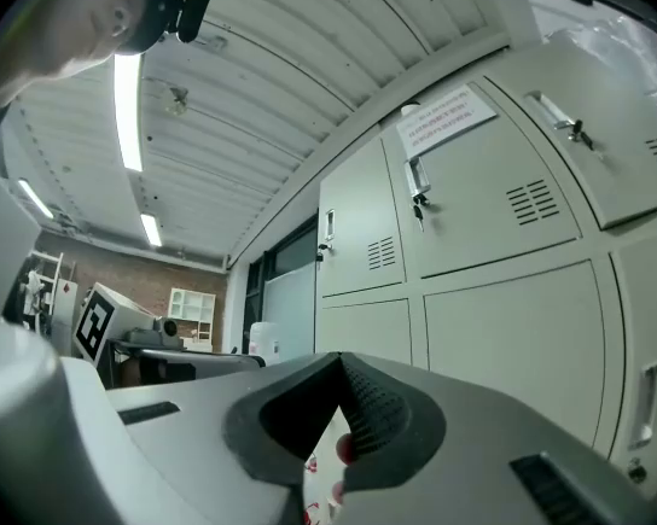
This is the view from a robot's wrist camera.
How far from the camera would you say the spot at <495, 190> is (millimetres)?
216 mm.

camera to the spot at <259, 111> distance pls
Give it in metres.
1.237 m.

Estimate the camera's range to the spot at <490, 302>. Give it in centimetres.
20.1 cm.

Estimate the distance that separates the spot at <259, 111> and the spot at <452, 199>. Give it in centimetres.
169.8 cm.

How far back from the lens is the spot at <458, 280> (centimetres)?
24.6 cm.

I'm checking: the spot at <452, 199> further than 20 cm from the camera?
Yes.

